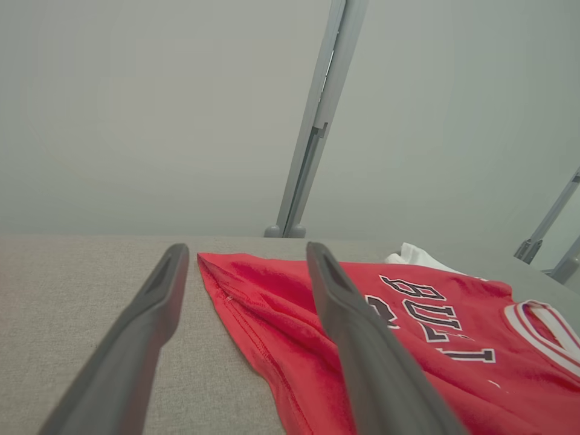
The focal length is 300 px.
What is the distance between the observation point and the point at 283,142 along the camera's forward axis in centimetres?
66.2

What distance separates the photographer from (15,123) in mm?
444

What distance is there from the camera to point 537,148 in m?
0.95

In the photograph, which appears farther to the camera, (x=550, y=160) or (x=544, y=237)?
(x=544, y=237)

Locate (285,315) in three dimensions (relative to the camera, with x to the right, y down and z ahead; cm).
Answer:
(-0.4, 8.6, 25.6)

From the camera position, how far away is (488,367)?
0.28m

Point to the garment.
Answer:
(409,339)

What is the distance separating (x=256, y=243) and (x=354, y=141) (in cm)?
42.9

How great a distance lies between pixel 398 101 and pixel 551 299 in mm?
484

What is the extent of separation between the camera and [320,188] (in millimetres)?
764

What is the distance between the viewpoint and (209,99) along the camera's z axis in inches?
22.01

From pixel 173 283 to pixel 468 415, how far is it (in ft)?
0.73

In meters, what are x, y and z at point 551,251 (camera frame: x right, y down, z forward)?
(0.961, 0.125, 1.172)

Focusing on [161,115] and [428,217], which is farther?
[428,217]

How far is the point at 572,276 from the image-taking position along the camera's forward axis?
105.8cm

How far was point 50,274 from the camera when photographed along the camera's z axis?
10.11 inches

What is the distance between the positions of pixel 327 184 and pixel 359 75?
249 mm

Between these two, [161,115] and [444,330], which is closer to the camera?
[444,330]
